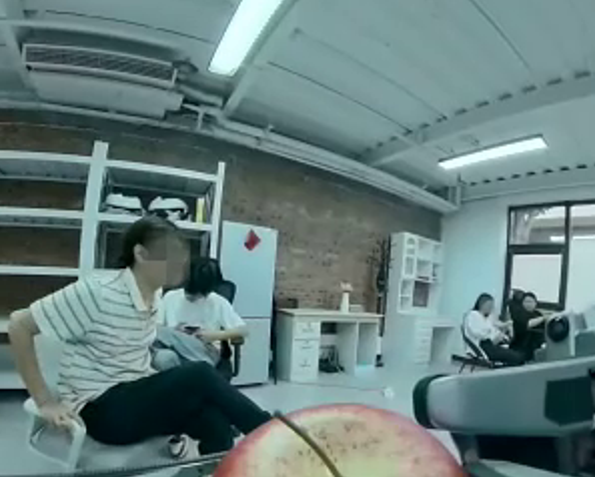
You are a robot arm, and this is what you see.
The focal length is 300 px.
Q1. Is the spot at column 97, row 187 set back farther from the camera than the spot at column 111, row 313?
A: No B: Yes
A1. B: Yes

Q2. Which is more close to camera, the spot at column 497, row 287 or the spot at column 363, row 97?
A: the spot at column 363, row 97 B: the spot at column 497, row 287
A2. A: the spot at column 363, row 97

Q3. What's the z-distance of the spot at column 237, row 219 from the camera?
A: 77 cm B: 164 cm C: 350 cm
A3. C: 350 cm

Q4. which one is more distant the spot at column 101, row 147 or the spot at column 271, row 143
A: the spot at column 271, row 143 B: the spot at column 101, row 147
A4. A: the spot at column 271, row 143

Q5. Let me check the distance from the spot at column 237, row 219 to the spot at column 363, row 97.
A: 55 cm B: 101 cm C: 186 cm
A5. C: 186 cm

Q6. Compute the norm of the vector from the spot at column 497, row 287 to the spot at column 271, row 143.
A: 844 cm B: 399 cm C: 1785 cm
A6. B: 399 cm

